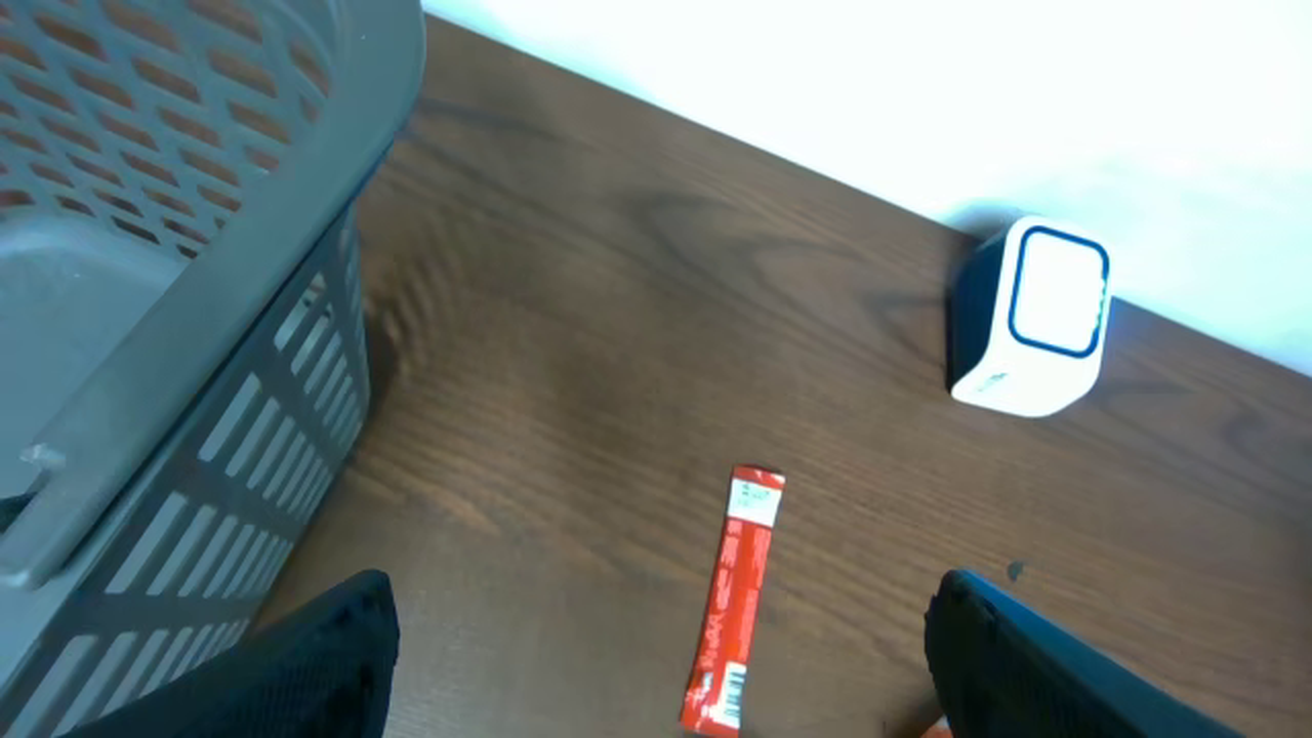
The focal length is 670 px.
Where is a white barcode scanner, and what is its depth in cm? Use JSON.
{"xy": [1032, 294], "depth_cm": 45.5}
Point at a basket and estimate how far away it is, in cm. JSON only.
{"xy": [201, 113], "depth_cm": 24.8}
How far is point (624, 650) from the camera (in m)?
0.382
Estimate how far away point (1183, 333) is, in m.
0.581
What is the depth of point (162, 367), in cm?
12.0
